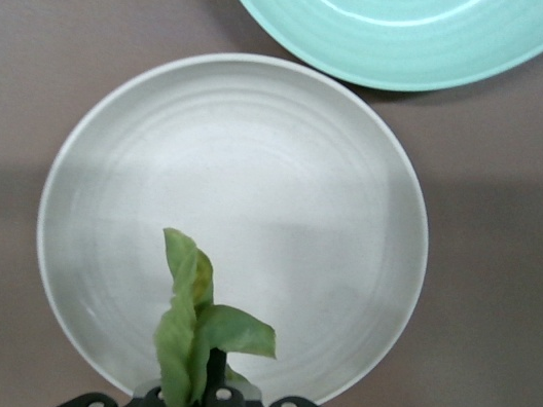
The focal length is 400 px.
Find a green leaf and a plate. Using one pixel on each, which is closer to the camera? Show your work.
Green leaf: at (186, 326), depth ≈ 12.1 cm
Plate: at (309, 181), depth ≈ 20.8 cm
Compare the depths: 12.1 < 20.8
Closer to the camera: green leaf
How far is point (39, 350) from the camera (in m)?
0.254
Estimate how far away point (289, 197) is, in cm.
21.2
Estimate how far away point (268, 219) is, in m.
0.216
